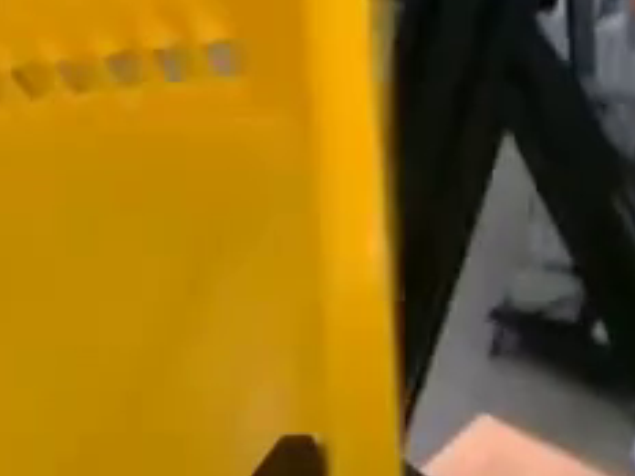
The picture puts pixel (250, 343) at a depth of 0.166 m.
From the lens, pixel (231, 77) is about 0.173 m away.
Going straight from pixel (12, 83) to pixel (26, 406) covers 0.065 m.
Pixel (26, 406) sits 0.169 m from the camera.
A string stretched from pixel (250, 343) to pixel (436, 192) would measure 0.137 m.
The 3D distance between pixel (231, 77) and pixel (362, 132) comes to 0.097 m.
